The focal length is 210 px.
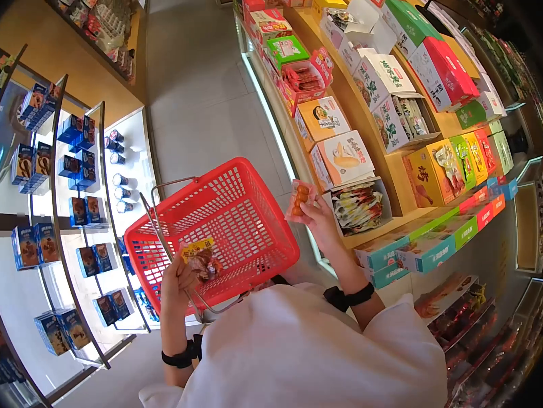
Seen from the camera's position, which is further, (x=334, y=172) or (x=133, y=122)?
(x=133, y=122)

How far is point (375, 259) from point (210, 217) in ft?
2.06

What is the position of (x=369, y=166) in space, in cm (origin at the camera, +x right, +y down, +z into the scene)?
(34.9, -13.1, 68.1)

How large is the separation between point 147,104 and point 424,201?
6.655 ft

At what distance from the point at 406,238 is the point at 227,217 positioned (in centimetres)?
69.4

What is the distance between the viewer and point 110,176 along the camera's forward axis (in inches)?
47.40

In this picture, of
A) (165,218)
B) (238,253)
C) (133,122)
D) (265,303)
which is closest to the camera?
(265,303)

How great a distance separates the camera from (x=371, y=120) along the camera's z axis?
0.69 meters

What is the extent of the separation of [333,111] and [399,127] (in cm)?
27.3

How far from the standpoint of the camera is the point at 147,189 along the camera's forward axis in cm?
190.1

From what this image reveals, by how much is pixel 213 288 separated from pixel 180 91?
157.2 cm

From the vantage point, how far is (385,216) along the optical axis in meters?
0.65

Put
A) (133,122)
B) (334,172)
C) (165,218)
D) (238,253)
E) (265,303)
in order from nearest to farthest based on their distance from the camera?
1. (265,303)
2. (165,218)
3. (334,172)
4. (238,253)
5. (133,122)

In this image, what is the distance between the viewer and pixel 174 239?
0.77 meters

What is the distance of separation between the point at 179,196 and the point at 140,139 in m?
1.71

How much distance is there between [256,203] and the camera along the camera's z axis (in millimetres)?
777

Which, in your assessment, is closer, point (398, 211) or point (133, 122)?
point (398, 211)

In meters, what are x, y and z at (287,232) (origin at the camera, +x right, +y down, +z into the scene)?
(0.039, 0.070, 0.517)

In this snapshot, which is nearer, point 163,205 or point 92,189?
point 163,205

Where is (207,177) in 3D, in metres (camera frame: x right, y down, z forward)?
(-0.174, -0.072, 0.552)

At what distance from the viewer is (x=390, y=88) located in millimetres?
531

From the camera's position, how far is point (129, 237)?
0.54m

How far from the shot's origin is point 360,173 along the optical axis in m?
0.67
